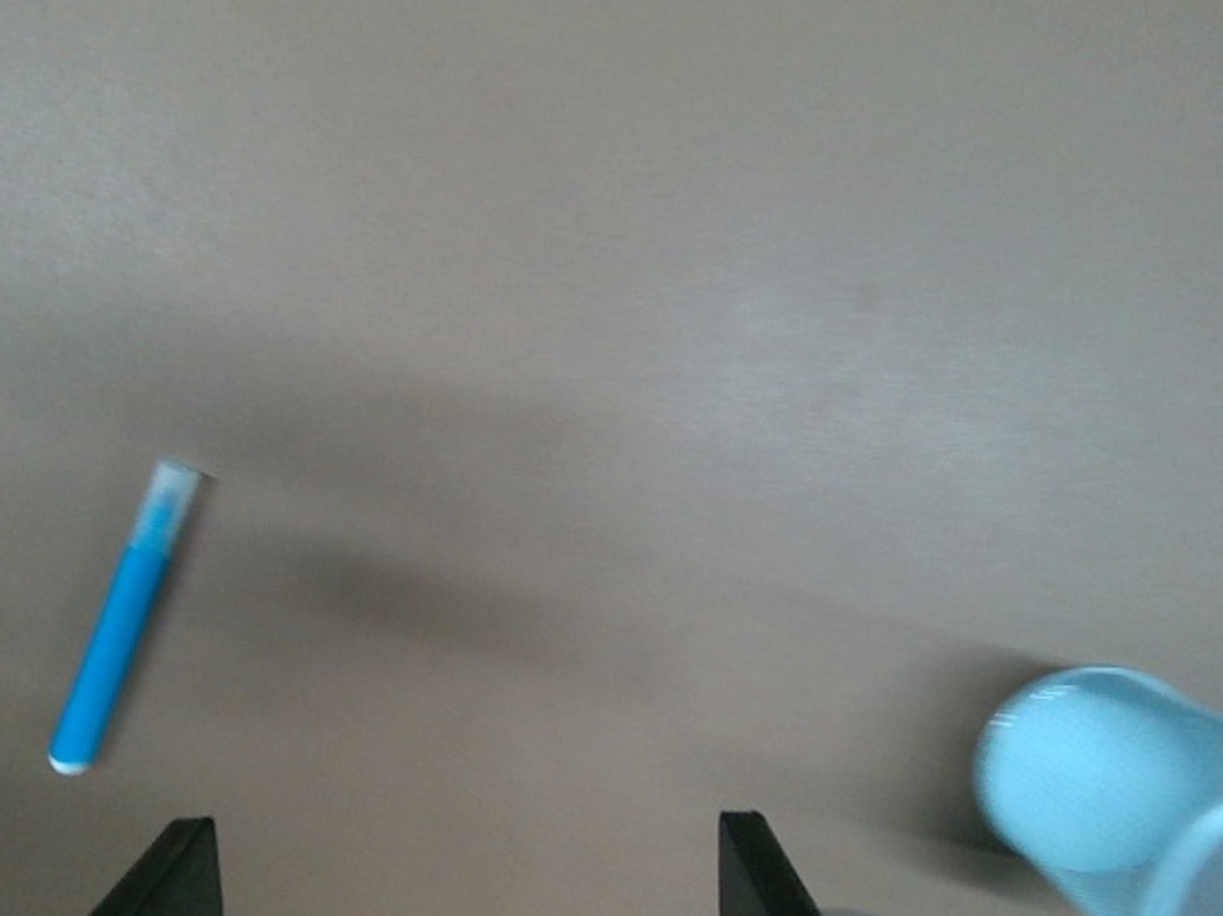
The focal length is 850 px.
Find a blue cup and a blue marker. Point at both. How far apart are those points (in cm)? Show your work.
Blue cup: pixel (1098, 767), depth: about 31.0 cm
Blue marker: pixel (165, 504), depth: about 32.1 cm
Difference across the image: about 36.1 cm
Depth difference = 32.1 - 31.0 = 1.1 cm
Distance = sqrt(difference across the image^2 + depth difference^2) = sqrt(36.1^2 + 1.1^2) = 36.1 cm
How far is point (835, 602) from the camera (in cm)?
31.5
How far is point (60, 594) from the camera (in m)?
0.335
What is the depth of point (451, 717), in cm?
33.1
